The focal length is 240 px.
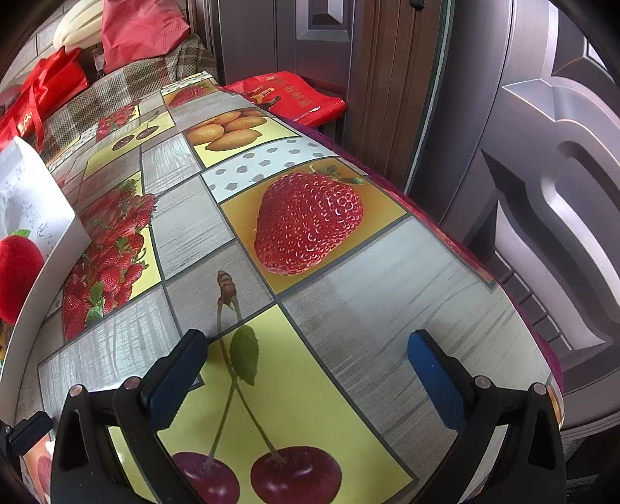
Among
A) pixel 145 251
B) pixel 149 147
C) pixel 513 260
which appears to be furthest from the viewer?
pixel 513 260

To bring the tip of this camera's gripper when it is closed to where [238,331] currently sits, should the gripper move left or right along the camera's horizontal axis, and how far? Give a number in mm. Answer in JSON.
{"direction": "left", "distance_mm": 35}

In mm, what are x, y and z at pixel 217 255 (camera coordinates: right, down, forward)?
(-52, -4, 132)

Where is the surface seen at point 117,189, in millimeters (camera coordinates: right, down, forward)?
(-193, -75, 179)

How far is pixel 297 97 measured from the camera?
0.492 meters

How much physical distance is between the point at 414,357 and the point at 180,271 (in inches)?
5.24

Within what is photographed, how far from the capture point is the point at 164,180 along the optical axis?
0.175 m

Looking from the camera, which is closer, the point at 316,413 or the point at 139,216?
the point at 316,413

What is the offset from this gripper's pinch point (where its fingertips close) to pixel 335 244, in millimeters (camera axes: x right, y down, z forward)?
(14, -47, 4)

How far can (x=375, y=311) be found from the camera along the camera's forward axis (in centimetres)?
11.2

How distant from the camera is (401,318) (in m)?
0.109

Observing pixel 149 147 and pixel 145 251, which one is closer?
pixel 145 251

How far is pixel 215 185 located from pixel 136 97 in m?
0.588

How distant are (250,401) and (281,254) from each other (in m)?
0.078

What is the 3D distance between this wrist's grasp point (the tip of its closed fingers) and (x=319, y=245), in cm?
4.7

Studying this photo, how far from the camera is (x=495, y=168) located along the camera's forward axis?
10.26 inches

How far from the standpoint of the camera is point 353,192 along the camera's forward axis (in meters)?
0.153

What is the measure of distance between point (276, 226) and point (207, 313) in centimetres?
6.4

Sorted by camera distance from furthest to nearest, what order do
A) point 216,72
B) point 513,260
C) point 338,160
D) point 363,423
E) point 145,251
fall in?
1. point 216,72
2. point 513,260
3. point 338,160
4. point 145,251
5. point 363,423

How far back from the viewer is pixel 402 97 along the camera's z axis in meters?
0.227

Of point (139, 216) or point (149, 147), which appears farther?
point (149, 147)

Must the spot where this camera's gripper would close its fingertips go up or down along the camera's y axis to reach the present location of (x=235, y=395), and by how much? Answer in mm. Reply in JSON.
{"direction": "down", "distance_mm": 23}

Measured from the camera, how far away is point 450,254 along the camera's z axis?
0.125 m

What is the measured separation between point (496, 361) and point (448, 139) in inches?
13.68

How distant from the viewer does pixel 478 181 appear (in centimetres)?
29.9

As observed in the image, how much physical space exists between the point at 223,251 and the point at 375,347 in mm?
98

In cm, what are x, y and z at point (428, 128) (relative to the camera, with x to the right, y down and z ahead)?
(15.4, -17.2, 24.2)
